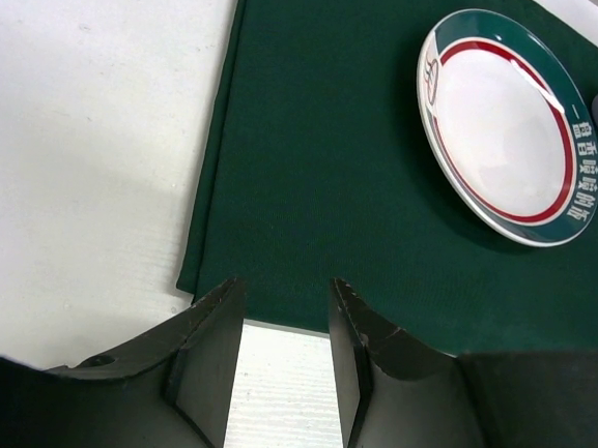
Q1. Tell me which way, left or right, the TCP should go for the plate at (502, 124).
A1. right

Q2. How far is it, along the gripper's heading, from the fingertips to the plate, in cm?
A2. 20.3

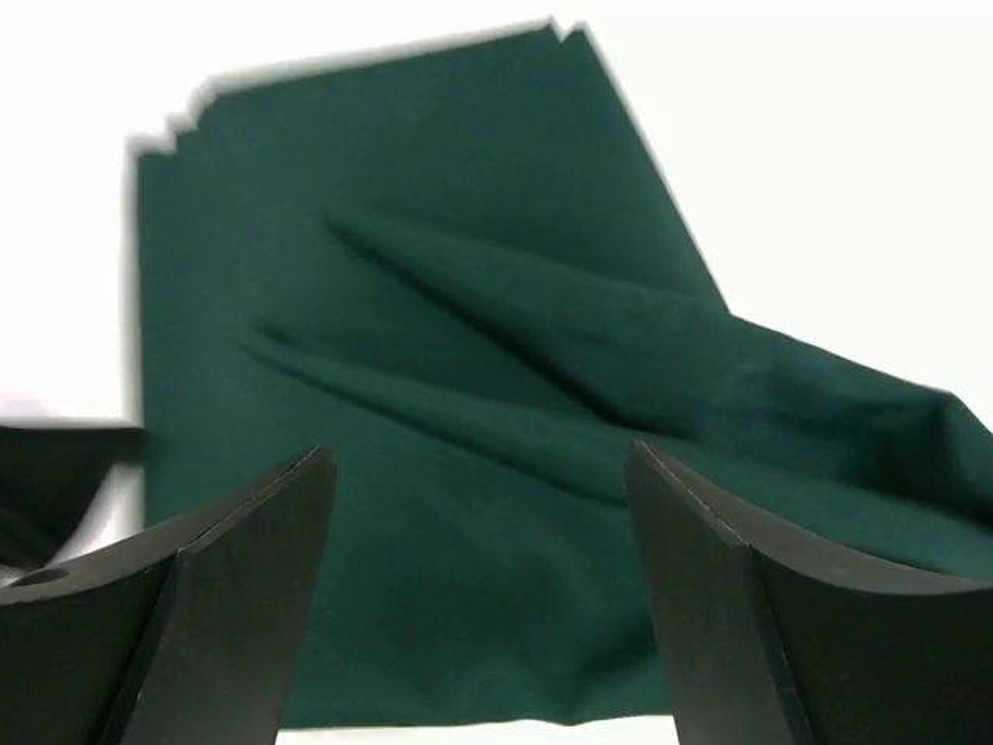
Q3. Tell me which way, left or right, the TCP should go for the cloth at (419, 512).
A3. left

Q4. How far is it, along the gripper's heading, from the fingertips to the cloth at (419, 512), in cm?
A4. 6.0

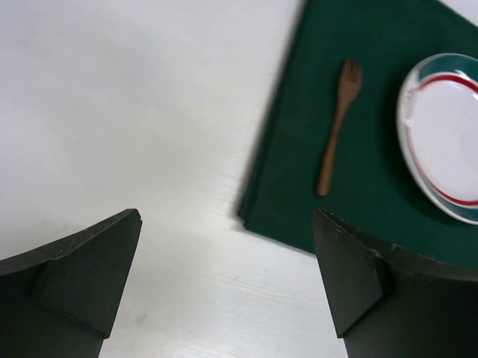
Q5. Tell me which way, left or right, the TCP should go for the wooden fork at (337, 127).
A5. right

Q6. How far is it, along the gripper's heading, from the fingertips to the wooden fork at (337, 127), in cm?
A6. 15.6

